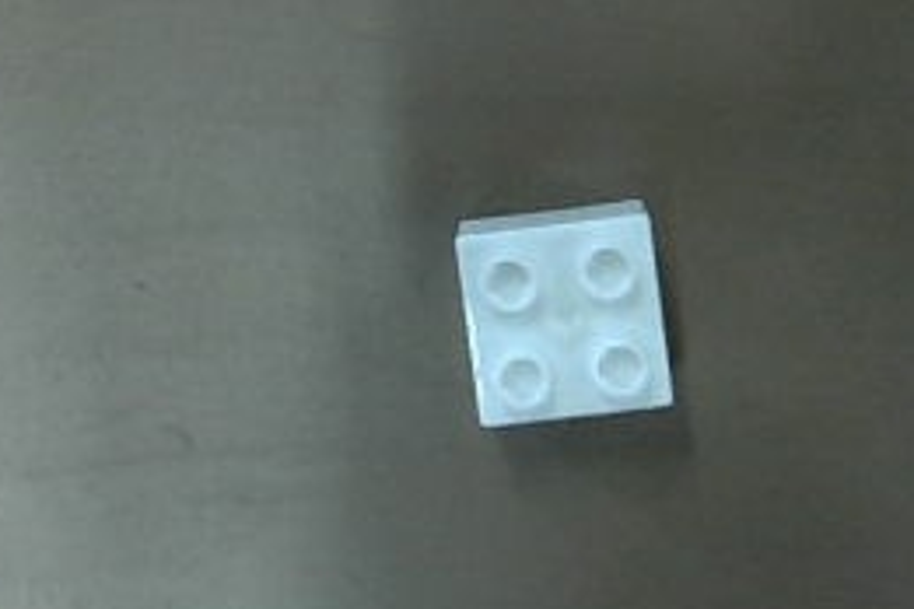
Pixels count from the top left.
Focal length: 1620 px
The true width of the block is three centimetres.
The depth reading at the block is twenty-six centimetres.
